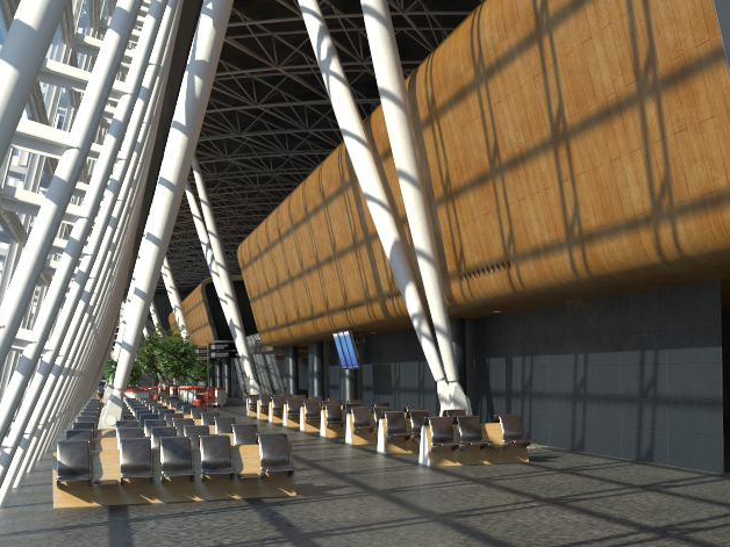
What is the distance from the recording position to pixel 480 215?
20.2 meters

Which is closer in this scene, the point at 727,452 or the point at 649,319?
the point at 649,319

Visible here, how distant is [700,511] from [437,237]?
39.1 feet

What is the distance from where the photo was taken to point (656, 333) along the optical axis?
17.8 m

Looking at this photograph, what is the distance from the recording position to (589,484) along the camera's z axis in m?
14.6

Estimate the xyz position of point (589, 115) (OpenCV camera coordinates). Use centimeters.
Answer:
(330, -229, 1537)

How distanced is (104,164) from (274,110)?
182 ft

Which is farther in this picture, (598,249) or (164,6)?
(598,249)

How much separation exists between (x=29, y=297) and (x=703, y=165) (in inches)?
371

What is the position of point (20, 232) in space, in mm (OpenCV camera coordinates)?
(-3499, -401, 10536)

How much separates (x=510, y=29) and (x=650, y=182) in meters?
4.28

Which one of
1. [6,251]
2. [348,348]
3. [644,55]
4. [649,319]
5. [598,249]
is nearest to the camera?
[6,251]

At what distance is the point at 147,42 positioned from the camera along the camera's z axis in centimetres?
899

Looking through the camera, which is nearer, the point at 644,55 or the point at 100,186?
the point at 100,186

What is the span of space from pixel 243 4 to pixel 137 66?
119 ft

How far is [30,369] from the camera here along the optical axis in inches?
335

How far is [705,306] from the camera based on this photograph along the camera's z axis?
16412 mm

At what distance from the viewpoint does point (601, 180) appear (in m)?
15.5

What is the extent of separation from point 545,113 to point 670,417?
553 cm

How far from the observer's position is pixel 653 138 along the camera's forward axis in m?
13.9

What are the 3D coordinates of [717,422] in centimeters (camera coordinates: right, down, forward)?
(555, 234, 1595)

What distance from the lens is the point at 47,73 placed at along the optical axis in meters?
8.82

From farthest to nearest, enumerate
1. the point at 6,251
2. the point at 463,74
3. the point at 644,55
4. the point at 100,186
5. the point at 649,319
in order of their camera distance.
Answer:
the point at 463,74 > the point at 649,319 > the point at 644,55 > the point at 6,251 > the point at 100,186
